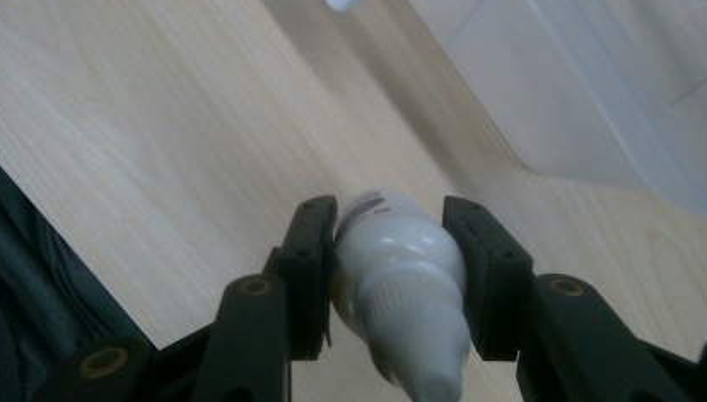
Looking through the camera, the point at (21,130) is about 18.3 centimetres away.
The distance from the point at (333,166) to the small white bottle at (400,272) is 12.0 centimetres.
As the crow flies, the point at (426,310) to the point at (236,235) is 14.6 centimetres.
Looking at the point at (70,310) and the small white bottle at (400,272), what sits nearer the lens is the small white bottle at (400,272).
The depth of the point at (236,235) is 19.3 centimetres.
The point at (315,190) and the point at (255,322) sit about 13.2 centimetres from each other.
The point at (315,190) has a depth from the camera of 19.0 centimetres.
